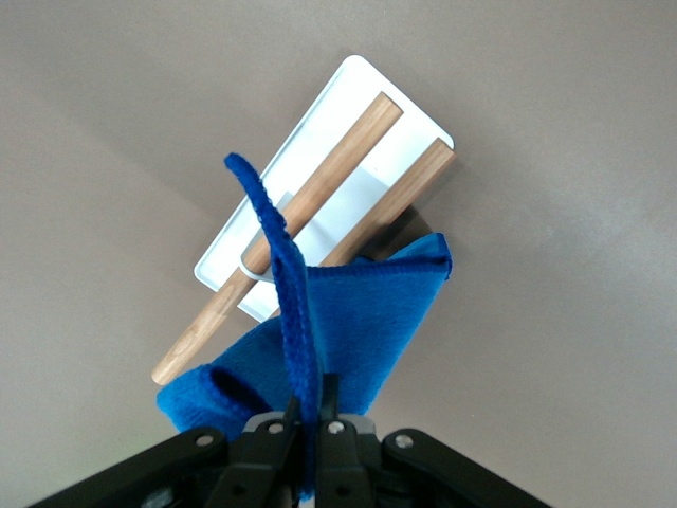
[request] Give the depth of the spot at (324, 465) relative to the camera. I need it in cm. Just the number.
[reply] 9.5
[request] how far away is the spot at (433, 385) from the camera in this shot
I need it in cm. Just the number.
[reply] 43.0
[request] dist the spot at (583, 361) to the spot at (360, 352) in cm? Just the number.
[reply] 30.6
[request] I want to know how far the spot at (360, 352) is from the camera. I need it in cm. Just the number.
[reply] 21.0
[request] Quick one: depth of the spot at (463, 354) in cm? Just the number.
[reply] 41.0
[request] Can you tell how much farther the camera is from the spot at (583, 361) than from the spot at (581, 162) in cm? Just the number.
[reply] 7.8
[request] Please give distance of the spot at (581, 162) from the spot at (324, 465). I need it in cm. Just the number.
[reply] 32.8
